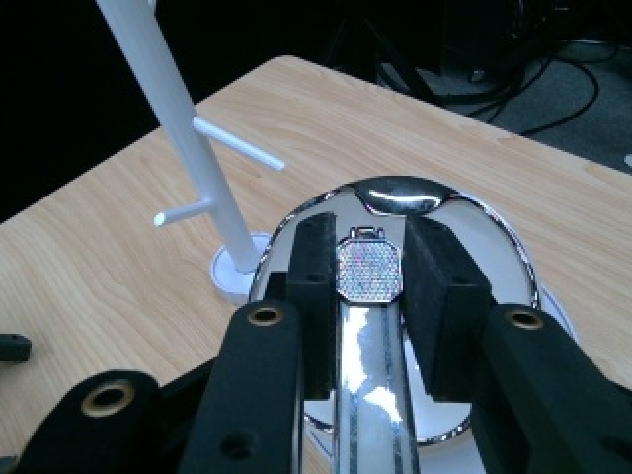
[request] Please tell me the depth of the point at (484, 164) as seen from the camera. Answer in mm. A rough figure will do.
[reply] about 361 mm
[request] What depth does the camera see the point at (399, 42) at? Answer in mm. A rough figure will do.
[reply] about 1445 mm
[request] I need to know: is the point at (480, 93) nearer the camera than the point at (506, 200) is? (yes/no)
[reply] no
[request] So how far is the point at (484, 164) from the point at (399, 42)? Answer in mm. A rough figure will do.
[reply] about 1248 mm
[request] Are the camera and the point at (591, 275) separated by more than 410 mm? (yes/no)
[reply] no
[request] How far is the point at (208, 34) to the point at (506, 200)? Answer in mm. A rough figure will do.
[reply] about 891 mm
[request] Could you work out the distance between the point at (591, 275) and the point at (259, 95)? Answer in mm. A rough figure will do.
[reply] about 391 mm
